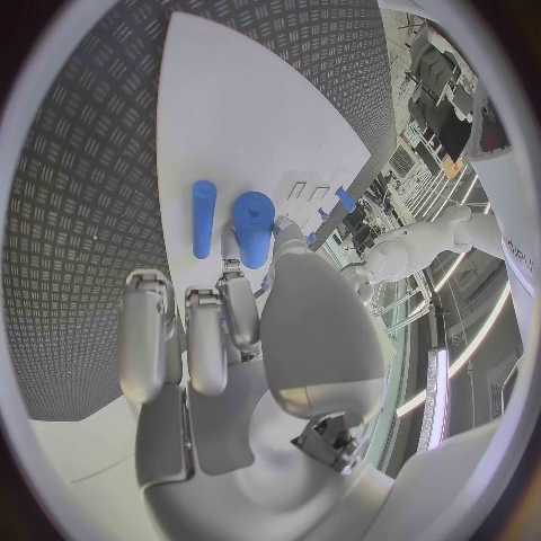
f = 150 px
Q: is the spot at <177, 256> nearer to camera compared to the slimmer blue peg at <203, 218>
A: No.
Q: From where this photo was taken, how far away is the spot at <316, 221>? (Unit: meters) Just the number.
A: 0.300
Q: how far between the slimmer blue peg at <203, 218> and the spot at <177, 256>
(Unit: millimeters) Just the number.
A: 49
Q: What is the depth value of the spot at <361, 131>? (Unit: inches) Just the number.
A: 6.4
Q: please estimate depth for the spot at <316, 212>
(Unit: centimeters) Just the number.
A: 26.1
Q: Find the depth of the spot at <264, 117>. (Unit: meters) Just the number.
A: 0.077
